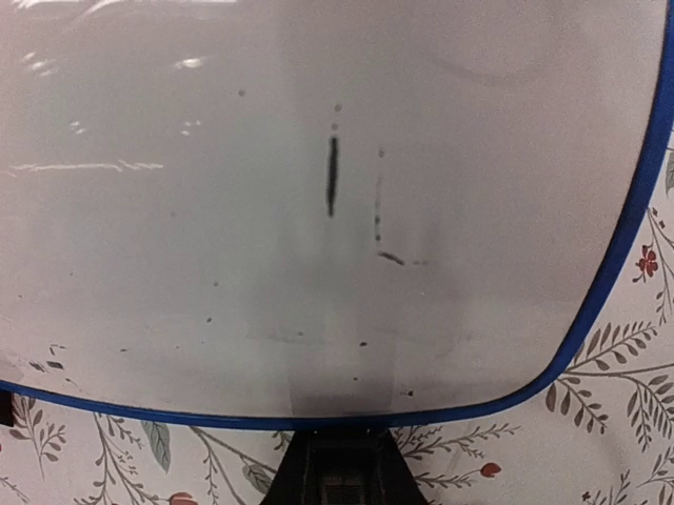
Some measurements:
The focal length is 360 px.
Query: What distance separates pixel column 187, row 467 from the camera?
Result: 9.7 cm
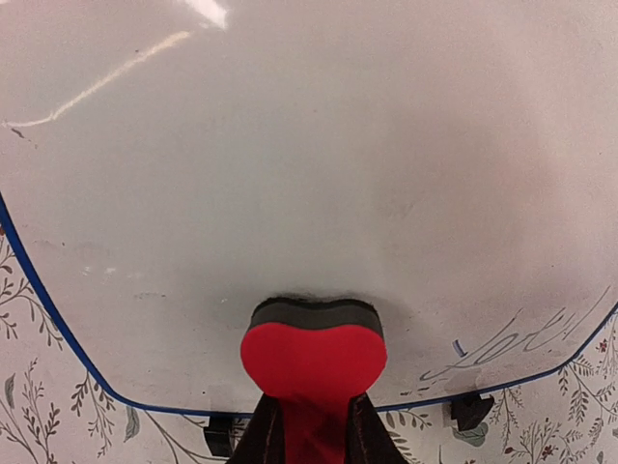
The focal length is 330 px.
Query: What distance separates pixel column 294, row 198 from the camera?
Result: 7.9 cm
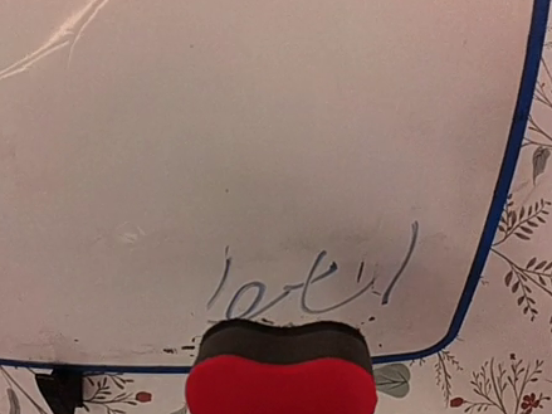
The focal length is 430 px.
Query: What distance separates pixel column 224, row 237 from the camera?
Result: 16.4 cm
